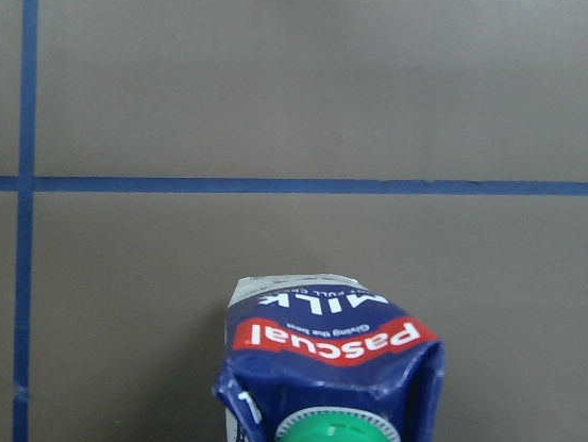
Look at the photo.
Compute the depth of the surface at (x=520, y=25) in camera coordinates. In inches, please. The surface at (x=520, y=25) lies at roughly 12.4 in from the camera.
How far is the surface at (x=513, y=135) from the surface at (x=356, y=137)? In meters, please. The real-world distance between the surface at (x=513, y=135) and the surface at (x=356, y=137) is approximately 0.101 m.
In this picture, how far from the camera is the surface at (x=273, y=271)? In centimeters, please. Along the camera's viewing axis, the surface at (x=273, y=271) is 30.6 cm out.
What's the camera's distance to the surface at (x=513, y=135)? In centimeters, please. The range from the camera to the surface at (x=513, y=135) is 31.4 cm.
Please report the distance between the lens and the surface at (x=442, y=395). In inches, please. From where the picture was taken, the surface at (x=442, y=395) is about 12.2 in away.
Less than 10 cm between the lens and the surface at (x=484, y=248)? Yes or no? no
